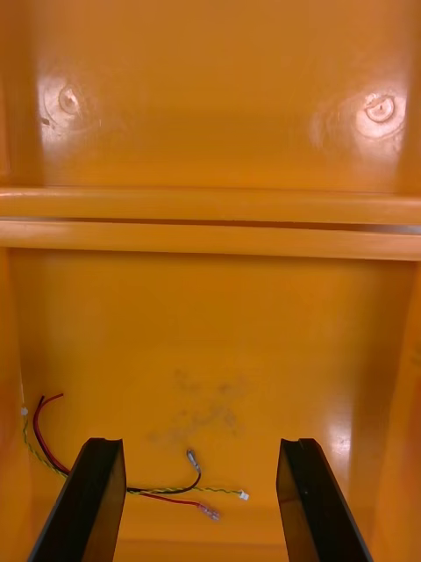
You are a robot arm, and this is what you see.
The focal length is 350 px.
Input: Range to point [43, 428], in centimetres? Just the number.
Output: 28.2
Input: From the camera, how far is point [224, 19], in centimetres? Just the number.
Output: 21.9
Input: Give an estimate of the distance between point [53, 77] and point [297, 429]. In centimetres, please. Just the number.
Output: 31.6
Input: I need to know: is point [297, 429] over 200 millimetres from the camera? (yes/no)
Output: Yes.
